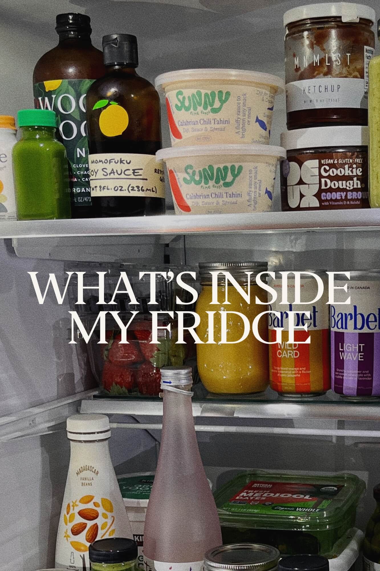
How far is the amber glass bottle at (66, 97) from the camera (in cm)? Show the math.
Opposite edges: (89, 17), (72, 214)
Real span ≈ 19.2 cm
Span in the image = √((89 - 72)² + (214 - 17)²) = 198 px
Focal length ≈ 1220 px
Distance from the camera = focal length · real span / span in the image = 1220 · 19.2 / 198 = 118.3 cm
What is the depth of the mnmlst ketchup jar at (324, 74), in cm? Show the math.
Opposite edges: (328, 3), (328, 125)
Real span ≈ 11.2 cm
Span in the image = 125 - 3 = 122 px
Distance from the camera = focal length · real span / span in the image = 1220 · 11.2 / 122 = 112.0 cm
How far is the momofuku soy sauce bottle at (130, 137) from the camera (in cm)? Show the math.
Opposite edges: (117, 34), (129, 216)
Real span ≈ 17.1 cm
Span in the image = √((129 - 117)² + (216 - 34)²) = 182 px
Distance from the camera = focal length · real span / span in the image = 1220 · 17.1 / 182 = 114.6 cm
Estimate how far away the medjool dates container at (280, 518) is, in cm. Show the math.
Opposite edges: (214, 498), (359, 502)
Real span ≈ 14.2 cm
Span in the image = √((359 - 214)² + (502 - 498)²) = 145 px
Distance from the camera = focal length · real span / span in the image = 1220 · 14.2 / 145 = 119.5 cm
